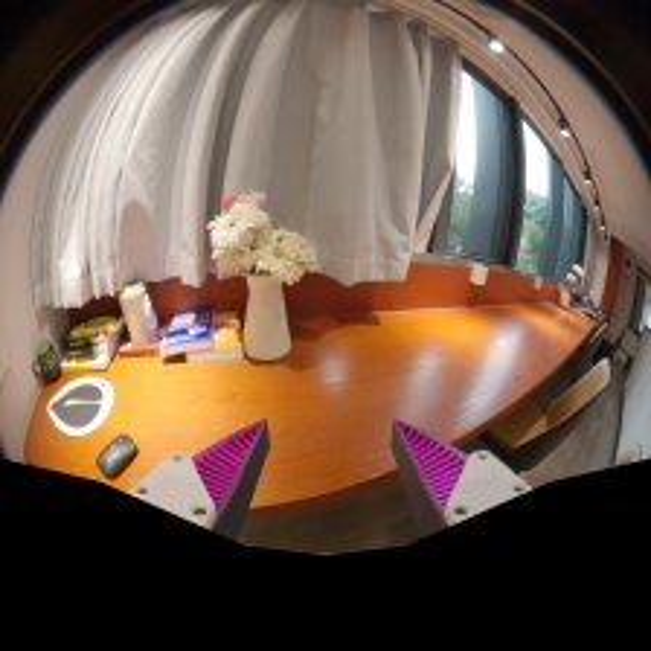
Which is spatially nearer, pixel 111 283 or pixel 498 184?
pixel 111 283

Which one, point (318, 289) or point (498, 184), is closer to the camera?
point (318, 289)

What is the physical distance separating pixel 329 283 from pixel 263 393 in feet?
1.537

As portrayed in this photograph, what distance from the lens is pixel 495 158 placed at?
1.039m

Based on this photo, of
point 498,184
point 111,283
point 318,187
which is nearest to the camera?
point 111,283

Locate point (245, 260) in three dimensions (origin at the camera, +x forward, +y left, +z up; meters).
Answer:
(0.476, 0.159, 0.128)

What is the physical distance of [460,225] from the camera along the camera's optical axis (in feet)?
3.674

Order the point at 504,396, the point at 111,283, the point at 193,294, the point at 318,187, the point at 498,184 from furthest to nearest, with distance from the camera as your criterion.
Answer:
the point at 498,184, the point at 193,294, the point at 318,187, the point at 504,396, the point at 111,283

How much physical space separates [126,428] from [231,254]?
0.431m

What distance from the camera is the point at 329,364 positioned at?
0.637 metres

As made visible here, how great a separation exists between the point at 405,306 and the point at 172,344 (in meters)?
0.856

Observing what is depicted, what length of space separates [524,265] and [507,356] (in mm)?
1124

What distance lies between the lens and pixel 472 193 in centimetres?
108.4

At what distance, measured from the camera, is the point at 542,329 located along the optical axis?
39.91 inches

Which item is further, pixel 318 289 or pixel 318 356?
pixel 318 289

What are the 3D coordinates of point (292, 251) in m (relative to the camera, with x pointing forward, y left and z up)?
(0.500, 0.069, 0.149)

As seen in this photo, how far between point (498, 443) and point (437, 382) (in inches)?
20.54

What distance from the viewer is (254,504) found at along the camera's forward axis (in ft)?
0.948

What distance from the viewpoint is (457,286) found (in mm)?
1080

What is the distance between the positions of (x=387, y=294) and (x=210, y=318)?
642 mm

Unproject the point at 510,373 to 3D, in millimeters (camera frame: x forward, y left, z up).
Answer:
(638, -584, -155)

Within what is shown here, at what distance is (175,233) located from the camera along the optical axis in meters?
0.601

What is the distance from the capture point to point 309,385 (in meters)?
0.561
